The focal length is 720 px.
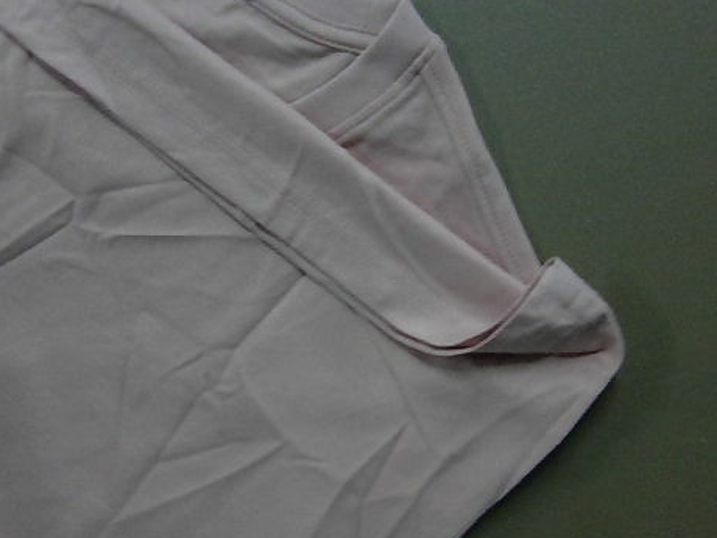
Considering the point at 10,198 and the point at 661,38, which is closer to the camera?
the point at 661,38

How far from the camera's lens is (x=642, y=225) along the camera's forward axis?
0.260 m

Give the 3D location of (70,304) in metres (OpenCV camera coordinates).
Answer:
(-0.116, 0.014, 0.291)

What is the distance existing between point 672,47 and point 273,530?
0.234 meters

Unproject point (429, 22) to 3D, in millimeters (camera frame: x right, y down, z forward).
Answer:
(27, -93, 269)

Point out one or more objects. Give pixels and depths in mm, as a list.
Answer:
- ribbed collar [374, 38]: 272 mm

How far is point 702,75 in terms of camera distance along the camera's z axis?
25.6 centimetres

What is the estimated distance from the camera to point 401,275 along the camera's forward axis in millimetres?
273

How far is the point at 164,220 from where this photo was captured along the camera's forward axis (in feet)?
0.932

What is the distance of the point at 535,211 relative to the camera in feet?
0.870

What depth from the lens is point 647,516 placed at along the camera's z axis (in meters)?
0.262

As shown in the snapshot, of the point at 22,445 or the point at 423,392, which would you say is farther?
the point at 22,445

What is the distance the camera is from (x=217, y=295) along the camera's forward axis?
0.282 meters

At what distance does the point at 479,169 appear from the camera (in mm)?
268

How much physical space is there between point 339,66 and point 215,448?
0.156m

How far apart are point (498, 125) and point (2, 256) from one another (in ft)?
0.672
